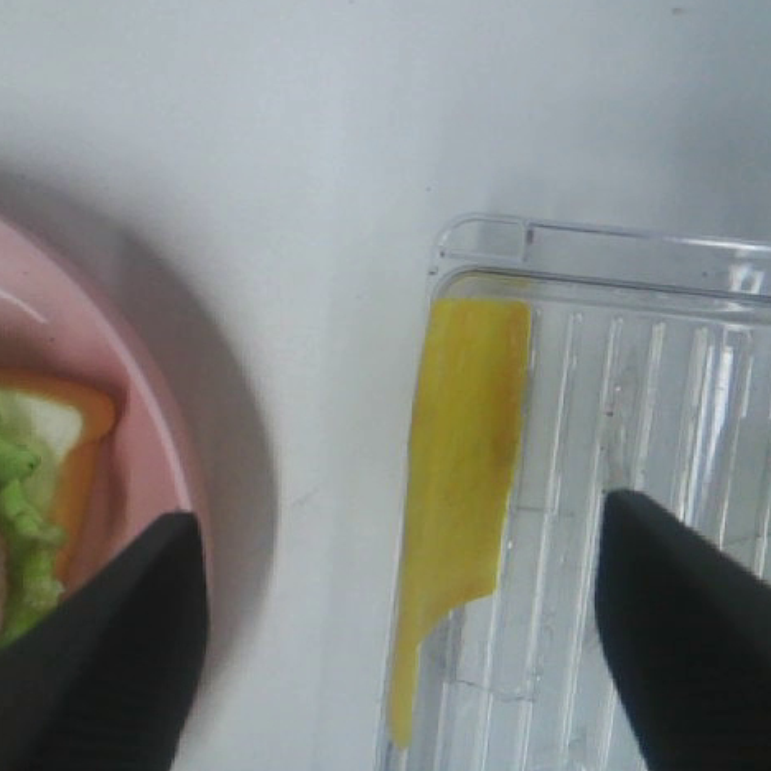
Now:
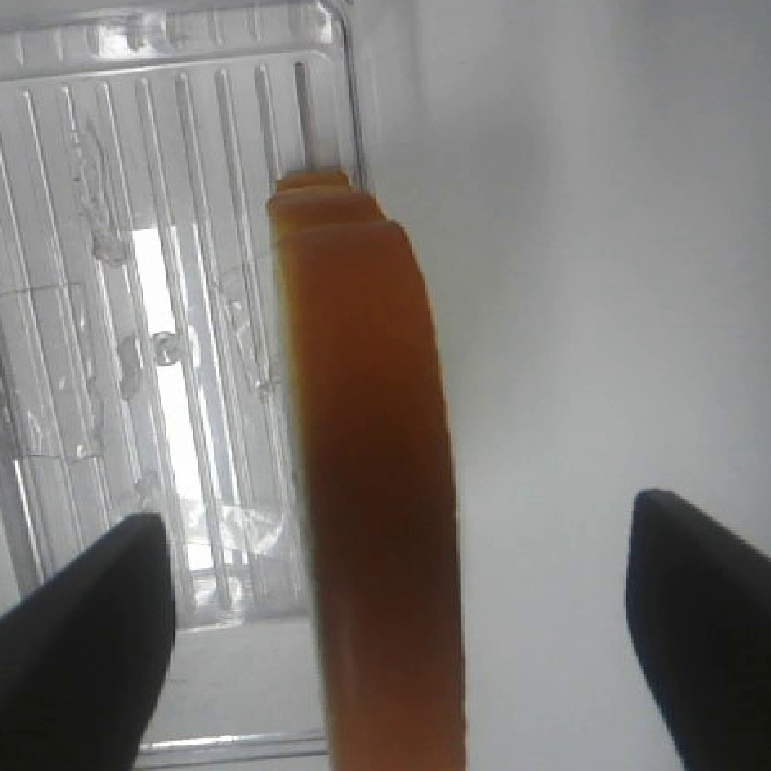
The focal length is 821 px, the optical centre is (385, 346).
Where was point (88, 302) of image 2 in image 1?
[572, 536]
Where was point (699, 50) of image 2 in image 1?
out of view
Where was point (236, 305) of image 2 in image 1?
hidden
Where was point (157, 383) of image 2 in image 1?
hidden
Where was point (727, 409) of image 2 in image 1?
out of view
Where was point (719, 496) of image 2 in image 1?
out of view
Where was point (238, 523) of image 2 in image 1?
out of view
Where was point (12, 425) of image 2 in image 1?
[449, 643]
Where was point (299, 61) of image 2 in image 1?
out of view
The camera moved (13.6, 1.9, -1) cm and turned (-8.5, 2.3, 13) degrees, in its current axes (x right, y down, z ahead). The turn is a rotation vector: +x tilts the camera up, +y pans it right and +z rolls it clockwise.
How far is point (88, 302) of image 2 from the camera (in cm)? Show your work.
Same point in image 1: (572, 536)
Lens distortion: small
With the camera's turn undone = (572, 536) rotated by (8.5, -2.3, -13) degrees = (558, 369)
Shift in x = 558 - 88 = 470 px
Pixels from centre = 558 - 385 = 173 px
Depth = (focal length * move right - pixels from centre * move ahead) / shift = (821 * 13.6 - 173 * (-1)) / 470 = (11165.6 - (-173)) / 470 = 11338.6 / 470 = 24.1 cm
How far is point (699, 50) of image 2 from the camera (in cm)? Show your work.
Same point in image 1: out of view, so can't triangulate
Depth by eye: about 22.7 cm
